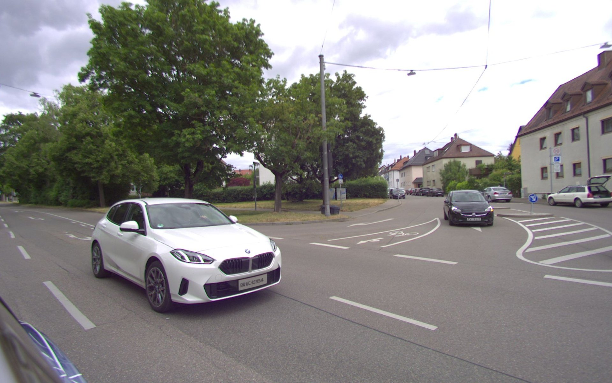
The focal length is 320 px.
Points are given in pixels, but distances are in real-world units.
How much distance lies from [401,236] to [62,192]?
4930cm

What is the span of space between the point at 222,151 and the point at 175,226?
1514 cm

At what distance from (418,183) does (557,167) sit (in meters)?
55.7

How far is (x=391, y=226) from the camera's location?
14833 mm

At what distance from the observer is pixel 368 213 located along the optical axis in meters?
22.6

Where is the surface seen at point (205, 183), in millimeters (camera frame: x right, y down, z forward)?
(-6368, -465, 21167)

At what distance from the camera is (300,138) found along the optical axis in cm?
2169

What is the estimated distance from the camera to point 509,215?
52.8 feet

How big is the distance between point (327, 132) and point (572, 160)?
2297 centimetres

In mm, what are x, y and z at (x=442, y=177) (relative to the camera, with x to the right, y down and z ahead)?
(24532, -2127, 55171)

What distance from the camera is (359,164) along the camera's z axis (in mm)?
25117

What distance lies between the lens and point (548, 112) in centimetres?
3019

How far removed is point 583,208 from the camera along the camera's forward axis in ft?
65.3

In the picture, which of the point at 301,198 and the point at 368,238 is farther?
the point at 301,198

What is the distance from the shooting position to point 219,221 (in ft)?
19.1

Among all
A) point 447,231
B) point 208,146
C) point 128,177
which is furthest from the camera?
point 128,177

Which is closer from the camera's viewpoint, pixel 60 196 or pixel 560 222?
pixel 560 222

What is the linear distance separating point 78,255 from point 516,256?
10982 mm

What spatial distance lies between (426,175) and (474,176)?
1210cm

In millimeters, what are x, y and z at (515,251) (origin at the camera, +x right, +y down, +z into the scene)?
(5277, 1473, 7836)

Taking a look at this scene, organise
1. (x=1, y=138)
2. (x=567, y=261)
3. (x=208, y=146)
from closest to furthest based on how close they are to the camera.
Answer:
1. (x=567, y=261)
2. (x=208, y=146)
3. (x=1, y=138)

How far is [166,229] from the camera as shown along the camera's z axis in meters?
6.12

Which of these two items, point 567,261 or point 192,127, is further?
point 192,127
